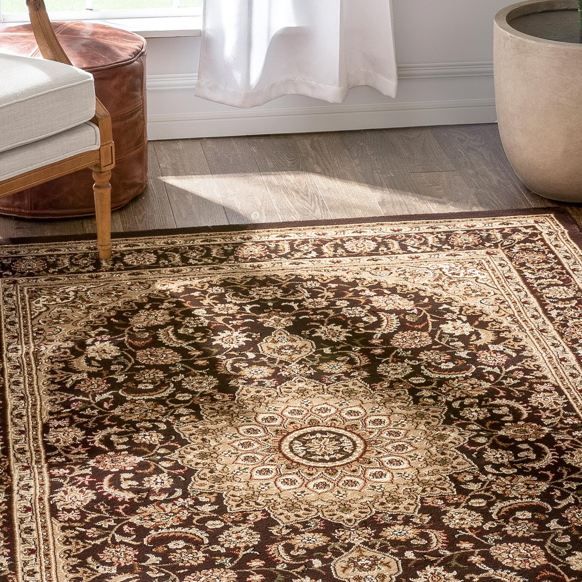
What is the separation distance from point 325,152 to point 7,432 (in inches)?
76.2

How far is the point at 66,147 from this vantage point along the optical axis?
3.75 metres

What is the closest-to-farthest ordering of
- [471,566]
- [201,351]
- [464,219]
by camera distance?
[471,566]
[201,351]
[464,219]

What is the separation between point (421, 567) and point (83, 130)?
1.72 meters

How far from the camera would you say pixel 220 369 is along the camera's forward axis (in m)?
3.39

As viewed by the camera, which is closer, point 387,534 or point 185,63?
point 387,534

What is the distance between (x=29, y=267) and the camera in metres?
3.87

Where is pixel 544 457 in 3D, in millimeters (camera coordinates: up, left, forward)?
(-380, -580, 3038)

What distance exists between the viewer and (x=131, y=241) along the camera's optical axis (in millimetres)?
4023

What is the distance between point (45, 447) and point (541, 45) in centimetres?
193

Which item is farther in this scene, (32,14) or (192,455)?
(32,14)

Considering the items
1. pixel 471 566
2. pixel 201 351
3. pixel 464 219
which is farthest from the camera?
pixel 464 219

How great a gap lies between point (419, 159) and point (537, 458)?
1.82m

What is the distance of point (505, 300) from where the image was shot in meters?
3.71

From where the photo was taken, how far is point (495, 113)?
16.2 feet

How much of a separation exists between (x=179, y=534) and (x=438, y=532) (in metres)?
0.54

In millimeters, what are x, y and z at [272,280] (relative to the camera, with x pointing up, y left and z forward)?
(29, 52, 3805)

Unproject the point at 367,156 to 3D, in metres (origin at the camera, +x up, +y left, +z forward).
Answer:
(0.46, -0.26, 4.67)

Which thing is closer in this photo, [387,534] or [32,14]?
[387,534]

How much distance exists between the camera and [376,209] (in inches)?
168

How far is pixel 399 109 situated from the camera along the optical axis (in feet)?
16.1

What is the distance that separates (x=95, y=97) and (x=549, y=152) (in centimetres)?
138

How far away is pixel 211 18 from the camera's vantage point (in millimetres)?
4563
